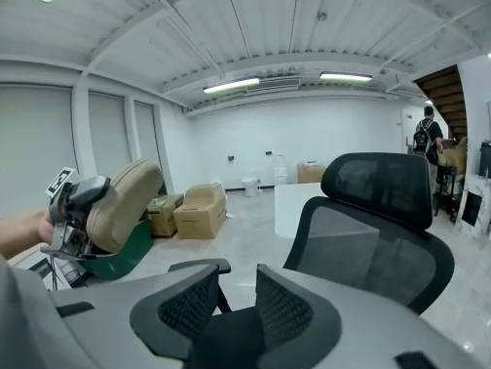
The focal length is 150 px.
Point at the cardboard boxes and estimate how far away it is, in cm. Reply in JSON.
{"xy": [197, 213], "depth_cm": 198.4}
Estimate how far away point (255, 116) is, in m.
3.832
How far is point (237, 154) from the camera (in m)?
4.247
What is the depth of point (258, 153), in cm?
413.1
